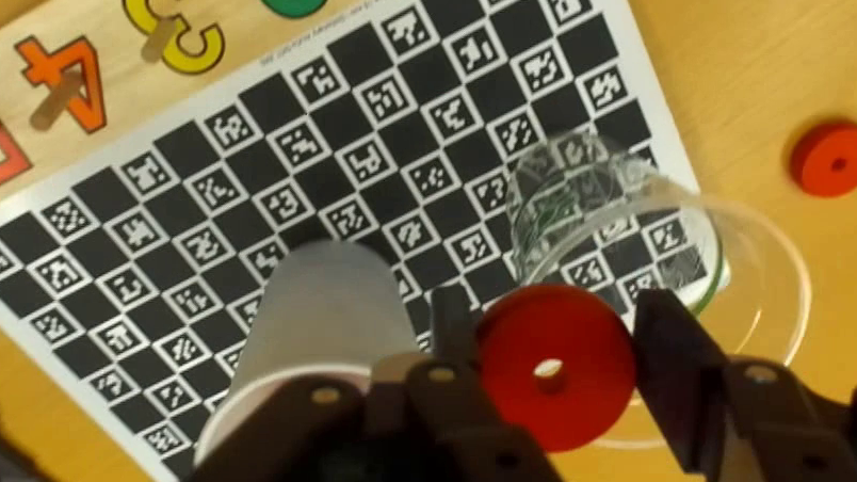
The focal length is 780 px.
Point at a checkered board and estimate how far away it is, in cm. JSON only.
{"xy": [351, 142], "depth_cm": 31.9}
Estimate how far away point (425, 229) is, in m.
0.342
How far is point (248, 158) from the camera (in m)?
0.319
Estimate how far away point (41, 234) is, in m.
0.326
